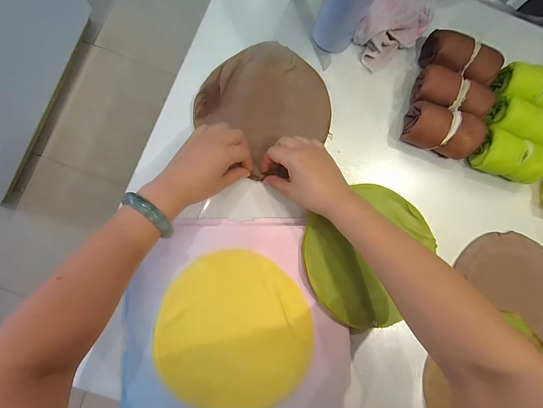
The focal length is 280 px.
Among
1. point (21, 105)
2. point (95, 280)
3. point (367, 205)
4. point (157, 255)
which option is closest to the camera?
point (95, 280)

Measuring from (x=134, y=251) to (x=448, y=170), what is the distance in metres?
0.492

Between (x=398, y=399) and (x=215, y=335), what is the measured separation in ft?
0.963

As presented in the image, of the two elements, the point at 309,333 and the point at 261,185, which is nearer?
the point at 309,333

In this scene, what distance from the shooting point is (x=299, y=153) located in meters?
0.364

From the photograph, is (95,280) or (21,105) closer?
(95,280)

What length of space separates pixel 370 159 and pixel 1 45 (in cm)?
144.5

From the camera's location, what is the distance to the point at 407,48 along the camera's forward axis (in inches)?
18.92

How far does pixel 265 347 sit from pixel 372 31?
0.498 m

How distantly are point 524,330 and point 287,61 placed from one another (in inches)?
22.10

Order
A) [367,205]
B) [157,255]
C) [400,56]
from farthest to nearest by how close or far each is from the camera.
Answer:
[400,56] → [157,255] → [367,205]

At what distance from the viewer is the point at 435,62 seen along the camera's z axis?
17.54 inches

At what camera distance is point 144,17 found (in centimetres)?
147.0

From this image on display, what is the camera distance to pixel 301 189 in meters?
0.363

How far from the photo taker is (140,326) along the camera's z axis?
360 mm

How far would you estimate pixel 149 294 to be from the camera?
14.31 inches

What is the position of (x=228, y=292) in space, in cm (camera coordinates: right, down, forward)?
(-5.9, 12.0, 37.2)

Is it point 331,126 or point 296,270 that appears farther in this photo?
point 331,126

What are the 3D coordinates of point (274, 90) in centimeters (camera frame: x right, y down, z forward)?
(0.5, -18.0, 45.3)

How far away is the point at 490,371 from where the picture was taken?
0.241 m

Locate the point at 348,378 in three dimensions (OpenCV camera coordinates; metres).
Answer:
(0.107, 0.244, 0.386)

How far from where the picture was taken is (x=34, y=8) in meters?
1.121

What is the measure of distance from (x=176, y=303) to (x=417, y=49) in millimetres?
560
